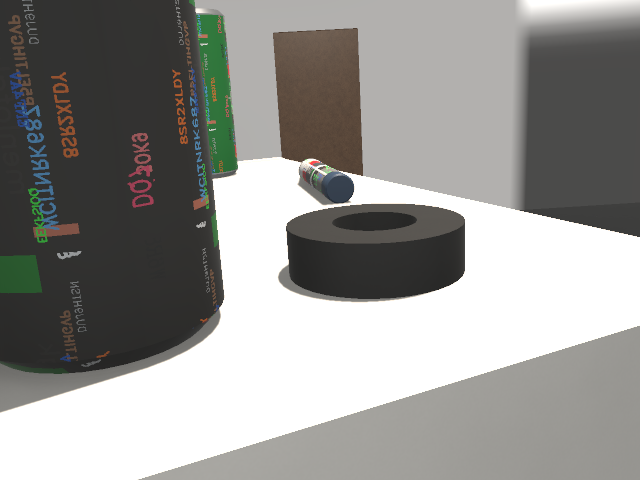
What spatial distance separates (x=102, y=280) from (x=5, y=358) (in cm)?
3.3

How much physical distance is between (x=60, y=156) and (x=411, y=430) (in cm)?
10.2

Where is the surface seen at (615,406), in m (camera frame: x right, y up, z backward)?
(0.083, -0.047, -0.166)

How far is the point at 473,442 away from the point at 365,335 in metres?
0.041

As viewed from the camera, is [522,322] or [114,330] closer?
[114,330]

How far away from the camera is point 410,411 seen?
134 mm

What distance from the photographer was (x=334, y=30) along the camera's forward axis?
115.20 inches

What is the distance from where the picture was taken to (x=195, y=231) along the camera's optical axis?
162mm

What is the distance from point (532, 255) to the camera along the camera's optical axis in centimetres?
23.3

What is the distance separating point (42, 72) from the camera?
0.430 feet

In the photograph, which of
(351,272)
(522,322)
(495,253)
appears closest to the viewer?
(522,322)

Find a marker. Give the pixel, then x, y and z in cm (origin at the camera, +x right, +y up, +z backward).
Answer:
(327, 180), at (0.4, 3.6, -35.3)

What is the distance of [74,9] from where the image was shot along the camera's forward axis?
131 mm

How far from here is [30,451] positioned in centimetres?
12.1

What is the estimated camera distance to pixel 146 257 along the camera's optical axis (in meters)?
0.150

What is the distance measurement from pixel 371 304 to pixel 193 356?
2.38 inches

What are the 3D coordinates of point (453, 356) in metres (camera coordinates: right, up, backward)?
(0.034, -0.030, -0.151)

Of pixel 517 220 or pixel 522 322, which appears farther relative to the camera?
pixel 517 220
